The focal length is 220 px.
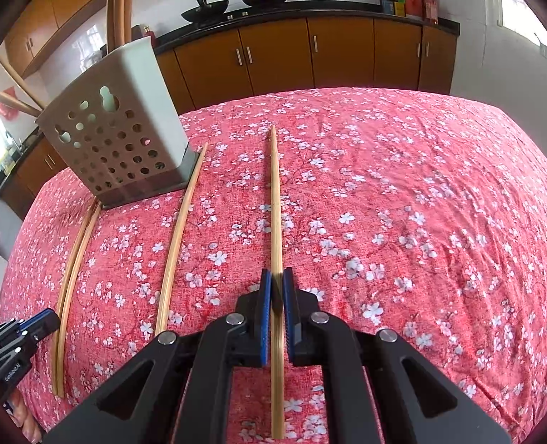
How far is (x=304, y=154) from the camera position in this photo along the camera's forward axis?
0.204m

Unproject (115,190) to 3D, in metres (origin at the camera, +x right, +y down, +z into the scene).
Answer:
(-0.173, -0.034, 0.195)

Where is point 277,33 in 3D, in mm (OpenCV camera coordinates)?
(16, -1062, 901)

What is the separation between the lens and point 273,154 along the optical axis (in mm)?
205

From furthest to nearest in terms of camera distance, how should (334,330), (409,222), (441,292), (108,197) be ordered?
(108,197)
(409,222)
(441,292)
(334,330)

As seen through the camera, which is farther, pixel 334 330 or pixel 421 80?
pixel 421 80

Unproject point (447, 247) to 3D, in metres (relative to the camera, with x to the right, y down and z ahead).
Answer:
(0.125, 0.019, 0.122)

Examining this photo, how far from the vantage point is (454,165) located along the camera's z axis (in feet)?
0.555

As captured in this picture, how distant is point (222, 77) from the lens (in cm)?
110.1

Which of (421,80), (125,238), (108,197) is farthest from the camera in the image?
(421,80)

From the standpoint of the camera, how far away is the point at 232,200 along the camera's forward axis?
18.2 centimetres

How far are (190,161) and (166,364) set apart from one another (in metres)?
0.196

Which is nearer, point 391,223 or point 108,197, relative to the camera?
point 391,223

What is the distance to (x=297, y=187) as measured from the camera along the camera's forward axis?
0.588 ft

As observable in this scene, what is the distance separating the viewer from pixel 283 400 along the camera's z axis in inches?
3.52

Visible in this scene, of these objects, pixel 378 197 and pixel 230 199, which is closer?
pixel 378 197

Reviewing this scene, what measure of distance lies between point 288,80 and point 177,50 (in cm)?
71.3

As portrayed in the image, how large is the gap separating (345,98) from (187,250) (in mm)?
287

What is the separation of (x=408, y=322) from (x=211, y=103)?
4.843 feet

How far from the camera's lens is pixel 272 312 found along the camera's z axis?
118 millimetres

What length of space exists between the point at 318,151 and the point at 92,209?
0.288m

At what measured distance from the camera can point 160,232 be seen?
0.571 feet

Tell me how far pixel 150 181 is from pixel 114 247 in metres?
0.076
